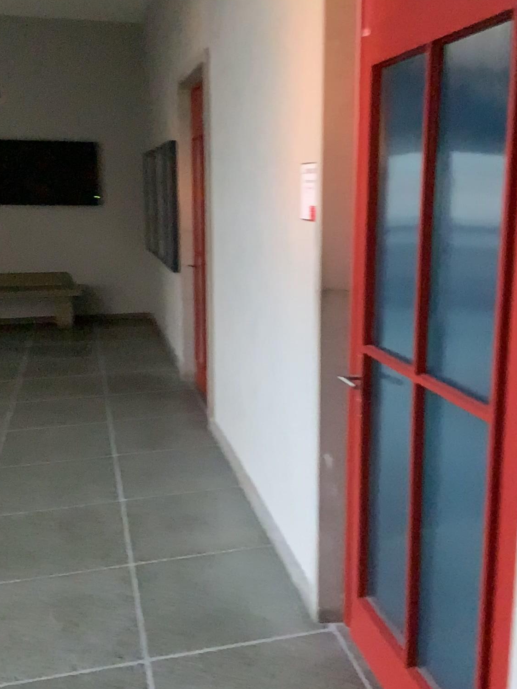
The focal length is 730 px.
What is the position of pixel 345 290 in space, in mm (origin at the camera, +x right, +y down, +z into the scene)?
(299, -185, 2507)

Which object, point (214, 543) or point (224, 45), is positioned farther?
point (224, 45)

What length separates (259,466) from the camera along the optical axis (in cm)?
379

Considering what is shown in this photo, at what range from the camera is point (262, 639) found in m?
2.68

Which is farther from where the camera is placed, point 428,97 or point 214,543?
point 214,543

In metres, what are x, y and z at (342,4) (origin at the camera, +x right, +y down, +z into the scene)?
(0.28, -1.13, 2.37)

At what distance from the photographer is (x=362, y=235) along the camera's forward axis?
2.41 m

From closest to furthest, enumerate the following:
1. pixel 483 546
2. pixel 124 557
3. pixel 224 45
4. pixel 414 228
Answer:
pixel 483 546 → pixel 414 228 → pixel 124 557 → pixel 224 45

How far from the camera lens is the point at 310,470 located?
2.96 metres

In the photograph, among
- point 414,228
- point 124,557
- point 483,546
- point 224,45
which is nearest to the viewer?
point 483,546

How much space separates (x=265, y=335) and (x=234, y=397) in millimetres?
909

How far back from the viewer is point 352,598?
8.97 feet

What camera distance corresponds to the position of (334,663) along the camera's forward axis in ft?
8.39

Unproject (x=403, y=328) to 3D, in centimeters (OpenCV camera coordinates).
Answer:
(51, -5, 253)

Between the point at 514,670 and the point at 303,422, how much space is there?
1.57 metres

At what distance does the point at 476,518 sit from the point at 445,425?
9.8 inches

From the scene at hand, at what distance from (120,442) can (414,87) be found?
3075 millimetres

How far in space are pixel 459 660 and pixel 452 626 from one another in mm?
163

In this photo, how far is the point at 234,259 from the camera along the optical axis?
4250 millimetres

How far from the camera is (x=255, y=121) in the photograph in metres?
3.60

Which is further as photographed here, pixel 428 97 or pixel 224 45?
pixel 224 45

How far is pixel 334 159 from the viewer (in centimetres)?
253

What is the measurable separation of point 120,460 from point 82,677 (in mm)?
1954
